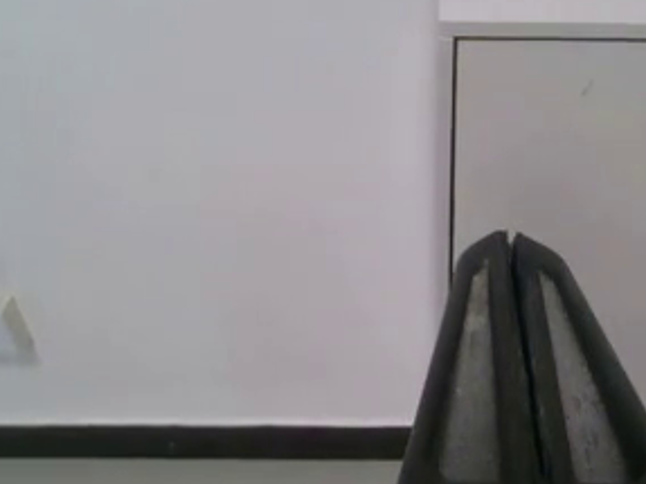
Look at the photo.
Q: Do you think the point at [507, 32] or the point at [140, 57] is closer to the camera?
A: point at [507, 32]
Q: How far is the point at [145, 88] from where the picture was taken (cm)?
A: 75.0
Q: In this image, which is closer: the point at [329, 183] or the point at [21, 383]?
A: point at [329, 183]
